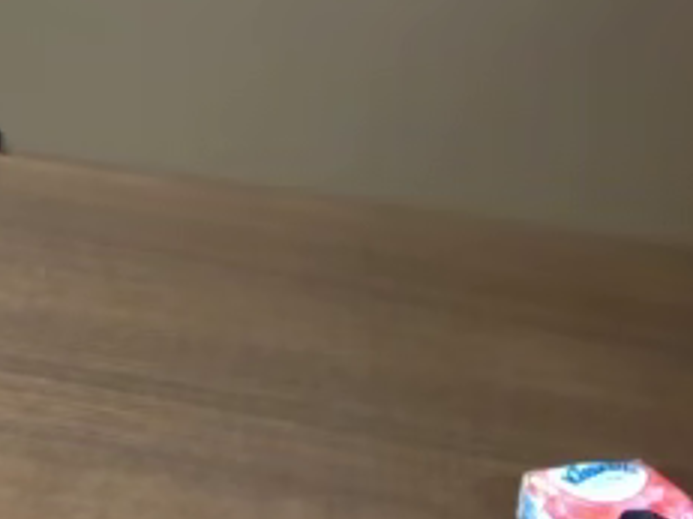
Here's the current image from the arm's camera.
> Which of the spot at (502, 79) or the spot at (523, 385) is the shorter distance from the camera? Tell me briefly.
The spot at (523, 385) is closer to the camera.
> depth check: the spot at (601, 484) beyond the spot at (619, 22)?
No.
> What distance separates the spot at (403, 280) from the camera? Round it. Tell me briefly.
It's about 57 centimetres away.
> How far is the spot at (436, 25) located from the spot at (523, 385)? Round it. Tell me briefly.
Somewhere around 23 centimetres.
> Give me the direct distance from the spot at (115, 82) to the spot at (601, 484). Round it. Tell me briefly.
About 36 centimetres.
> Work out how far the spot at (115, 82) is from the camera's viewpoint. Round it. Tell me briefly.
Somewhere near 60 centimetres.
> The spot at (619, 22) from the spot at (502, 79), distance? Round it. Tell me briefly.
Approximately 7 centimetres.
